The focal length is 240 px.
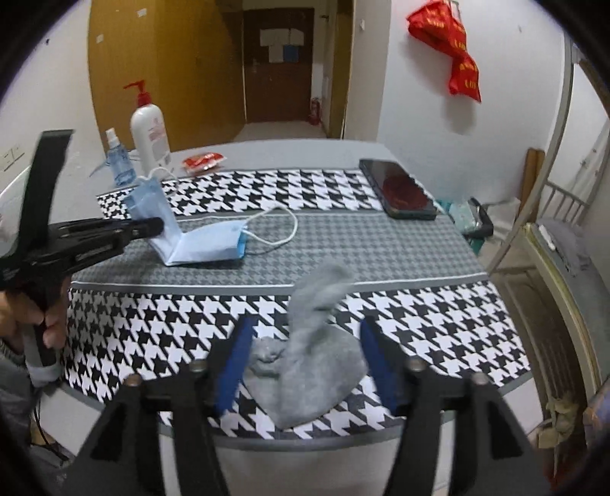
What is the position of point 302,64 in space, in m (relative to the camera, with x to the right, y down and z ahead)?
(-0.039, -2.952, 2.614)

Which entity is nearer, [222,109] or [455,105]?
[455,105]

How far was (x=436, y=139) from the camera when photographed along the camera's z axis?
44.12 inches

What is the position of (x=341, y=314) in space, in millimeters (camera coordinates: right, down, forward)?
(29, 45, 186)

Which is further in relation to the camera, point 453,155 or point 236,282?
point 453,155

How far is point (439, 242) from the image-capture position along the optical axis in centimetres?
25.2

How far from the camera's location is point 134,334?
0.526ft

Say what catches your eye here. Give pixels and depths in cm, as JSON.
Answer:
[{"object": "grey sock", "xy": [309, 366], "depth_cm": 14.2}]

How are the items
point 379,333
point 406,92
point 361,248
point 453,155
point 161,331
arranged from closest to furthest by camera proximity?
point 379,333
point 161,331
point 361,248
point 406,92
point 453,155

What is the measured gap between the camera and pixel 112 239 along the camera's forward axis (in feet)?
0.428

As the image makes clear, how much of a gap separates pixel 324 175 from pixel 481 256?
1.539m

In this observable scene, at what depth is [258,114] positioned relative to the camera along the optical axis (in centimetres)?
320.2

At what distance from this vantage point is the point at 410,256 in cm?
23.4

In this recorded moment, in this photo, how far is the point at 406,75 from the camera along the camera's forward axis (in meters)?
0.857

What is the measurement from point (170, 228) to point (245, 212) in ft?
0.314

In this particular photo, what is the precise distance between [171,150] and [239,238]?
1.500 meters

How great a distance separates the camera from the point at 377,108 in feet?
3.520

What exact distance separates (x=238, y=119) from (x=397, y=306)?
11.548 ft
